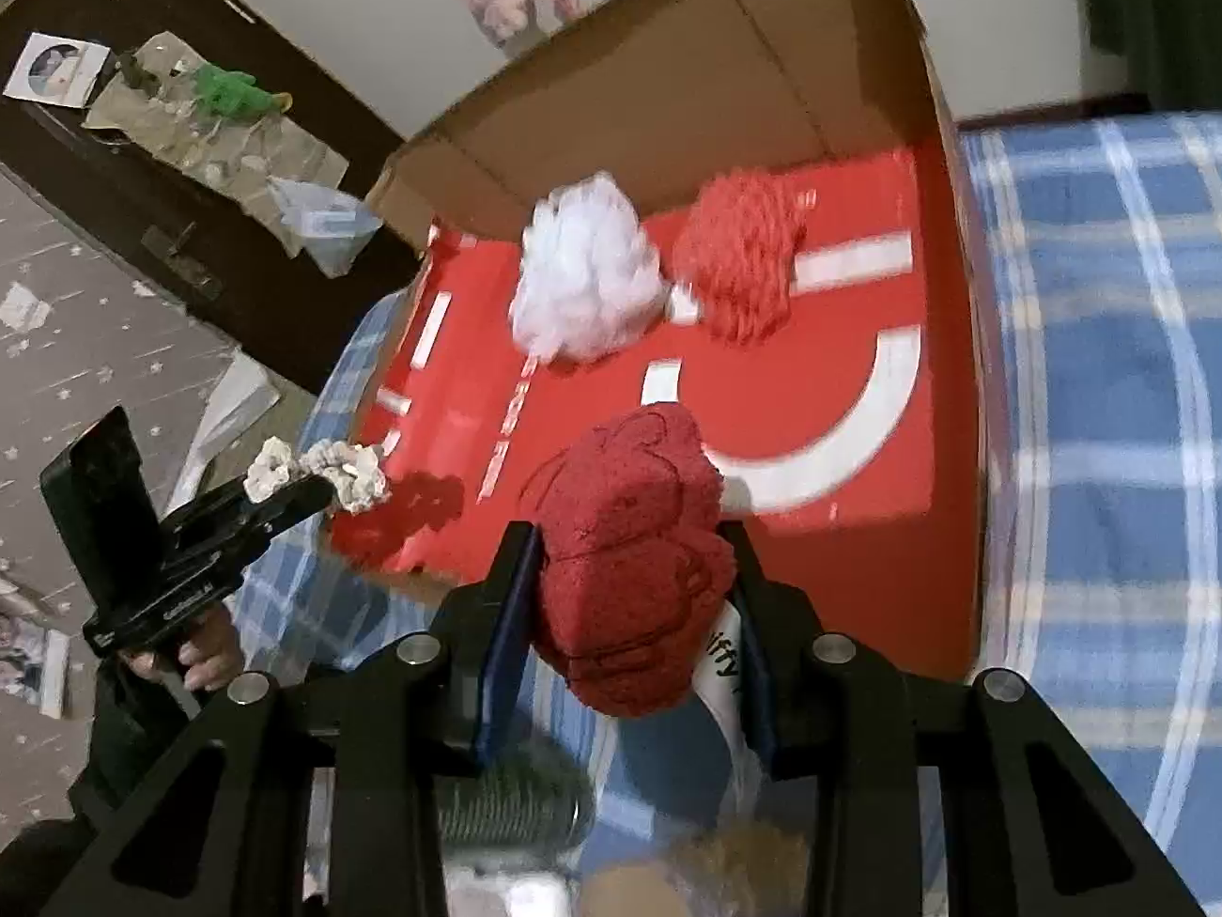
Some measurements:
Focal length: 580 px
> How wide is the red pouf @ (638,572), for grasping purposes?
Somewhere near 3.5 cm.
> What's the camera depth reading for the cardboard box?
The depth is 23.6 cm.
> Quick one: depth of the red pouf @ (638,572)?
Close to 9.5 cm.
